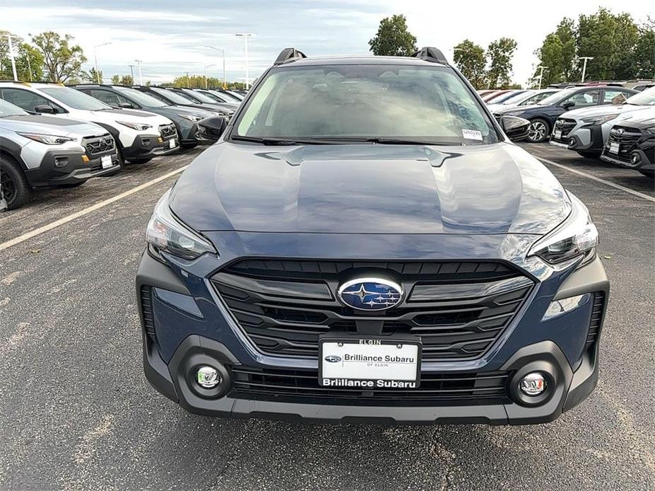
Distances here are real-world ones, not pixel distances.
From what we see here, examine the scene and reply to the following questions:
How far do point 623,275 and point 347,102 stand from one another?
2699 mm

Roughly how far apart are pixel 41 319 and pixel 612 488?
3.30 meters

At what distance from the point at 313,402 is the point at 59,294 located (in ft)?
9.05

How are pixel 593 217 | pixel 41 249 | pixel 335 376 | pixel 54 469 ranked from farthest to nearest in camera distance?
pixel 593 217
pixel 41 249
pixel 54 469
pixel 335 376

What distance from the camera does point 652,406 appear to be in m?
2.52

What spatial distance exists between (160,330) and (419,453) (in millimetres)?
1165

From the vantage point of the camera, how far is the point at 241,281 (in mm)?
1806

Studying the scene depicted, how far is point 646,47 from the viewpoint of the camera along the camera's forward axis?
66.1 metres

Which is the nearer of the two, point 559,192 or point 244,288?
point 244,288

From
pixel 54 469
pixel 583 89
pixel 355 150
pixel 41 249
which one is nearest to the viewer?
pixel 54 469

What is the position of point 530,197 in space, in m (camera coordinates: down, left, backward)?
(-0.19, -0.80, -2.09)

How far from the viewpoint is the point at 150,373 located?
80.0 inches

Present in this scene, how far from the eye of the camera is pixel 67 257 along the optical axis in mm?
4676

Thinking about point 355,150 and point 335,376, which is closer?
point 335,376

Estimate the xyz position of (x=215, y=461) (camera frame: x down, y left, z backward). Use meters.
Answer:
(0.88, 0.45, -2.15)

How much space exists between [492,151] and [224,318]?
5.45ft

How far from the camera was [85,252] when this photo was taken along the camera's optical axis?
15.8 feet

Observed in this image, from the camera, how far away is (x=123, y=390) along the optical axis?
267 cm

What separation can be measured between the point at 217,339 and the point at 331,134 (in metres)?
1.54

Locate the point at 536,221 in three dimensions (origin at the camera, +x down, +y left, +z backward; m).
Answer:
(-0.09, -0.76, -1.93)

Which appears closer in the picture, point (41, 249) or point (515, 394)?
point (515, 394)

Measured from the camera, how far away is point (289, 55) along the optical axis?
4.18m

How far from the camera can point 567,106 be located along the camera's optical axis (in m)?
13.5
